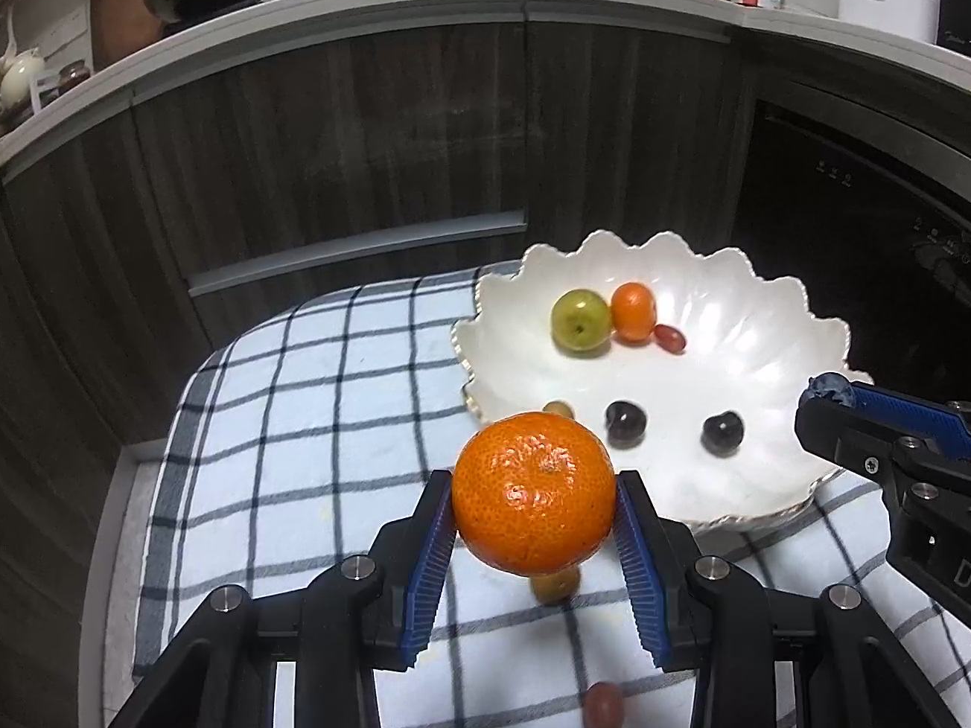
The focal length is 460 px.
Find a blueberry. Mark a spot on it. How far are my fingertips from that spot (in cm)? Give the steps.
Where the fingertips would meet: pixel (532, 485), depth ≈ 13.1 cm
Blueberry: pixel (623, 418), depth ≈ 28.3 cm
Forward = object depth − fingertip depth = 28.3 − 13.1 = 15.2 cm
Right of the fingertips ≈ 5.7 cm
Down from the fingertips ≈ -0.2 cm
Straight-line distance = √(forward² + right² + down²) = √(15.2² + 5.7² + (-0.2)²) = 16.2 cm
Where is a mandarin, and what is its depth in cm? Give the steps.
Location: (532, 479)
Edge pixels: (451, 493), (615, 493)
Apparent span = 615 − 451 = 164 px
True span ≈ 4.1 cm
Depth = focal length × true span ÷ apparent span = 460 × 4.1 ÷ 164 = 11.5 cm
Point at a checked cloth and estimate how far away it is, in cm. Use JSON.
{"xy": [309, 435], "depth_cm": 29.8}
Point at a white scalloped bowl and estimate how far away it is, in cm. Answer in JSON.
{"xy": [756, 345], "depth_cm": 34.7}
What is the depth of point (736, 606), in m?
0.066
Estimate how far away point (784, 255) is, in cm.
67.4
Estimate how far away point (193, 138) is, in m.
0.453
